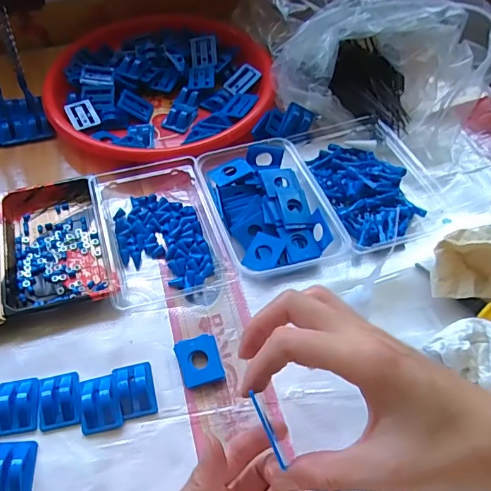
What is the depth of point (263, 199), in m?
0.444
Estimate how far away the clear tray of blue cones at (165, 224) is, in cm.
46.4
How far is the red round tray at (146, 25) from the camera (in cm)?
59.7
